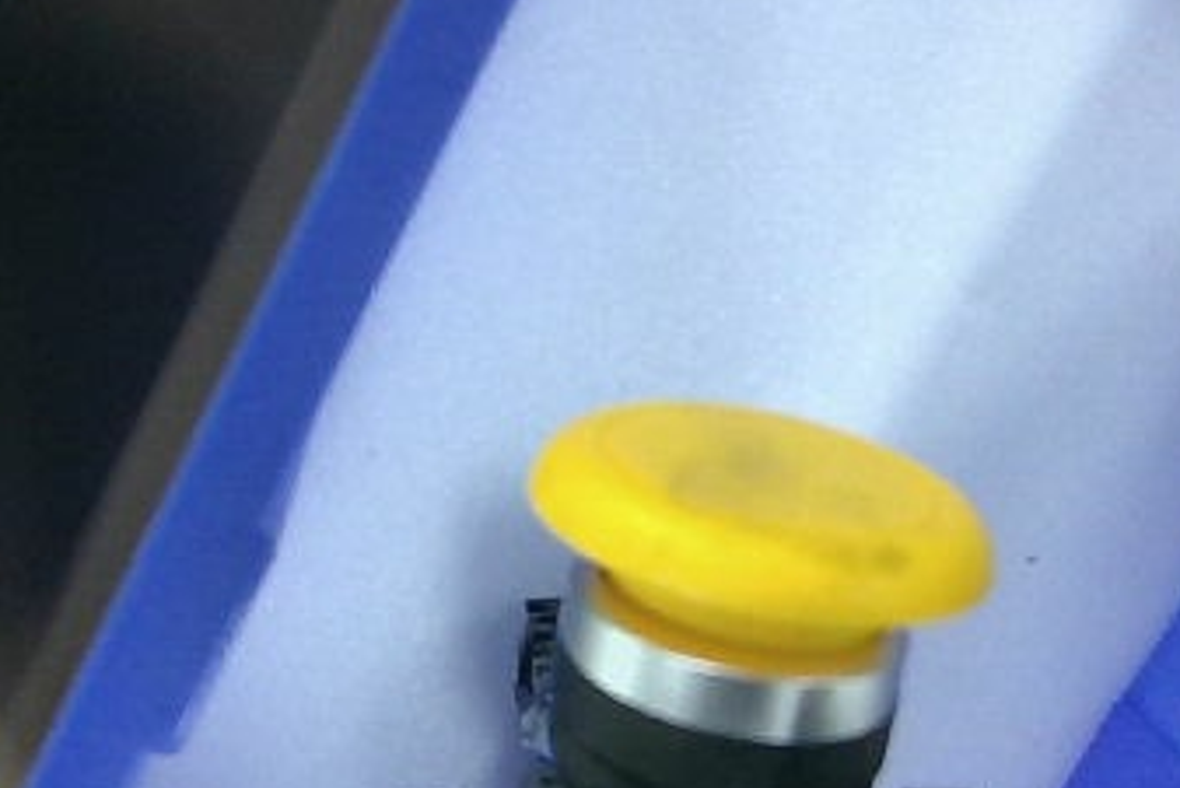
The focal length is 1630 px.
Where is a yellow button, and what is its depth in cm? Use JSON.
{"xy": [779, 534], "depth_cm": 14.2}
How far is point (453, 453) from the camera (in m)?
0.305
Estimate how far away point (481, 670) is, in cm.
31.4
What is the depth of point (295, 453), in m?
0.191
